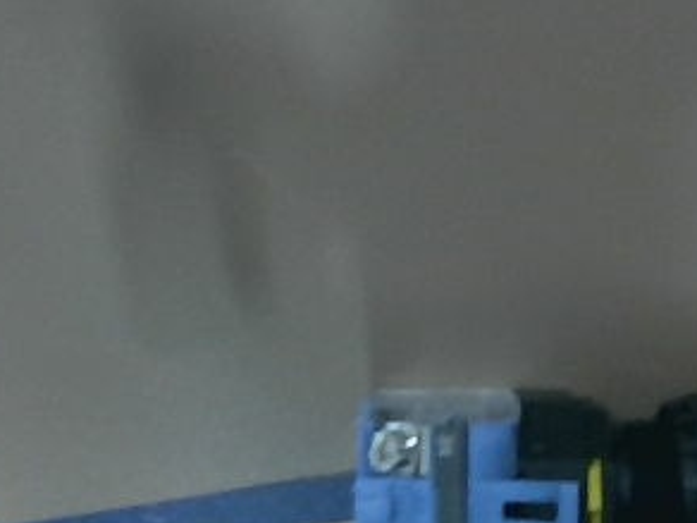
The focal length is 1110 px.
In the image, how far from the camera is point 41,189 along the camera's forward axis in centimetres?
18.6

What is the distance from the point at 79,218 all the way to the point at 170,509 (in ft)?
0.182

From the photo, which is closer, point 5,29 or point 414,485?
point 414,485

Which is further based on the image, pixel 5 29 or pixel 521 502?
pixel 5 29

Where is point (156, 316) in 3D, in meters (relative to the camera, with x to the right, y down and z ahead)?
(-0.032, 0.009, 0.191)

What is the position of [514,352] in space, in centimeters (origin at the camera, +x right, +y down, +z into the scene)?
(2.8, 1.5, 18.5)

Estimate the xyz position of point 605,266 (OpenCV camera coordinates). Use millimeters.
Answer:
(42, 1, 178)

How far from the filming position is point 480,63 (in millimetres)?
170

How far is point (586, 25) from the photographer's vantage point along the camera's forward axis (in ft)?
0.544

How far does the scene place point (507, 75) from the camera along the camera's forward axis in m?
0.170

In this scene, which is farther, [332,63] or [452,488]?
[332,63]

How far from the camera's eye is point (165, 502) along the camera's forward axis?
203 mm

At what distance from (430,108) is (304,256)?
1.28 inches

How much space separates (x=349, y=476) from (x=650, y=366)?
0.184ft

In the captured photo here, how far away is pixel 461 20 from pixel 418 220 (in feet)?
0.108

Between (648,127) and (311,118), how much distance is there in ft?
0.174

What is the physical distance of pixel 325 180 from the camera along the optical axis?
0.179 meters

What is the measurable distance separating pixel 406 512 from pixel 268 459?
1.93 inches

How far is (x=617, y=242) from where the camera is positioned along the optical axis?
0.177 meters

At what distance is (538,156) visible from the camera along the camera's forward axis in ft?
0.569

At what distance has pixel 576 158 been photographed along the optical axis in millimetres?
173
